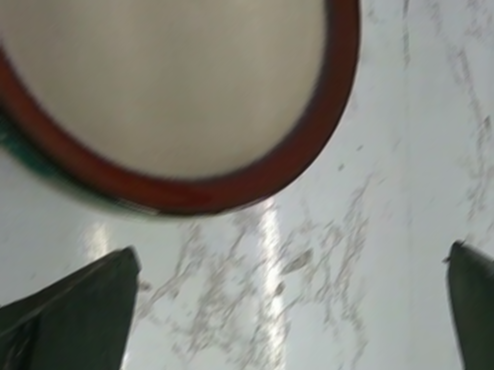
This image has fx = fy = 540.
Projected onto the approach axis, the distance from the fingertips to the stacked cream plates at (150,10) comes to 5.3 inches.
